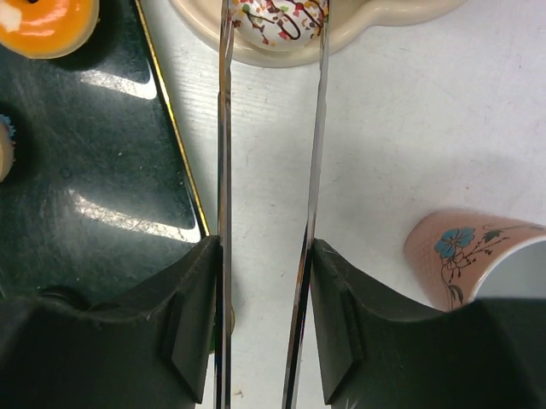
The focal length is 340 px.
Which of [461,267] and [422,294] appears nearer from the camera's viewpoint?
[461,267]

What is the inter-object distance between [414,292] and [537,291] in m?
0.086

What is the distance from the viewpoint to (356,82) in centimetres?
24.0

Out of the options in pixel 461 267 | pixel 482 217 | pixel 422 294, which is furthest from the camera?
pixel 422 294

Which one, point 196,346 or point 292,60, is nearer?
point 196,346

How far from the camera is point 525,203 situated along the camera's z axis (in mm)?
265

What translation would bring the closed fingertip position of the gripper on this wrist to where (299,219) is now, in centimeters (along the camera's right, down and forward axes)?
(2.4, -0.6, 11.0)

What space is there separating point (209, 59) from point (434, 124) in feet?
0.561

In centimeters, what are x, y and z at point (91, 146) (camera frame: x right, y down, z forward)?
(-12.8, -4.1, 23.8)

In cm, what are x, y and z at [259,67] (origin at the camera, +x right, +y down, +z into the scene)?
(-0.8, -9.5, 23.5)

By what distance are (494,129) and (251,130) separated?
0.184 m

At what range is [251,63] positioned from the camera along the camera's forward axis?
9.11 inches

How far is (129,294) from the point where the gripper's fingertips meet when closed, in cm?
7.3

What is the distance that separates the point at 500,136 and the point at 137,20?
275mm

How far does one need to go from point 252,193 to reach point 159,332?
0.188 metres

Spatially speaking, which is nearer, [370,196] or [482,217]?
[482,217]

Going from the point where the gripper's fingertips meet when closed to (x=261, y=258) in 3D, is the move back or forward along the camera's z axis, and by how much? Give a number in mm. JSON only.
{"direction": "forward", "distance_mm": 116}

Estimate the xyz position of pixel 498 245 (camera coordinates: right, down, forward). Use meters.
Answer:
(0.115, 0.021, 0.168)

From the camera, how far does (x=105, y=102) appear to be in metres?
0.233

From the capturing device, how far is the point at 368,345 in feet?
0.210

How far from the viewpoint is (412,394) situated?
0.053 meters

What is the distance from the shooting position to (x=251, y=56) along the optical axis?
0.738 feet

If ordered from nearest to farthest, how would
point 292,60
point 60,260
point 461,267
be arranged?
point 461,267
point 292,60
point 60,260

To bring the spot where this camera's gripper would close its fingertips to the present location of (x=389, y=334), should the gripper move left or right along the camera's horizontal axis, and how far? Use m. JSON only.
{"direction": "right", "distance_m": 0.022}

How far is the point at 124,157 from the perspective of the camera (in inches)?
9.48

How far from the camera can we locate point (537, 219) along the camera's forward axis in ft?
0.882

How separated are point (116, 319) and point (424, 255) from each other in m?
0.209
